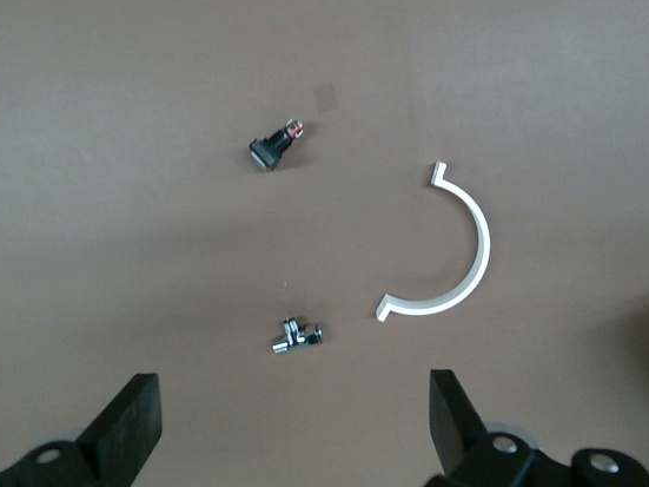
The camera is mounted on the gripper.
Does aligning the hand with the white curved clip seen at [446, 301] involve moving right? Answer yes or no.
Yes
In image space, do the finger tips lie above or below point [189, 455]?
The finger tips appear above point [189, 455] in the photo.
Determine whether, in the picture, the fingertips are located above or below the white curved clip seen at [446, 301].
The fingertips appear below the white curved clip seen at [446, 301] in the picture.
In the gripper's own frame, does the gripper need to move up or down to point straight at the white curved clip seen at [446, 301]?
Move the gripper down.
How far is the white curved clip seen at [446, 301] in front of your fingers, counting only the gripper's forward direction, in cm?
35.4 cm more.
